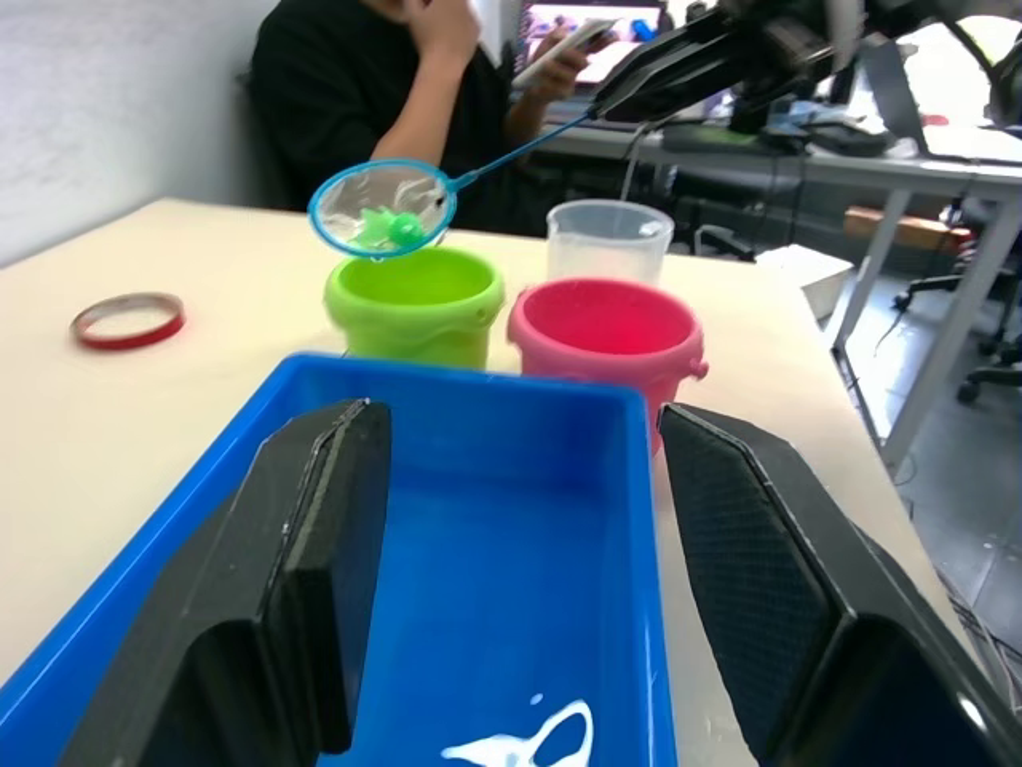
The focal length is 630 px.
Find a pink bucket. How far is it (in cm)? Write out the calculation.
Pixel: (655, 328)
Edges: (524, 291), (678, 381)
Size in pixels = √((678 − 524)² + (381 − 291)²) = 178 px
Actual size ≈ 9.9 cm
Distance = focal length × actual size ÷ size in pixels = 630 × 9.9 ÷ 178 = 35.0 cm
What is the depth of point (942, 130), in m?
1.077
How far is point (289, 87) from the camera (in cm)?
84.1
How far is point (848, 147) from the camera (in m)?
1.016
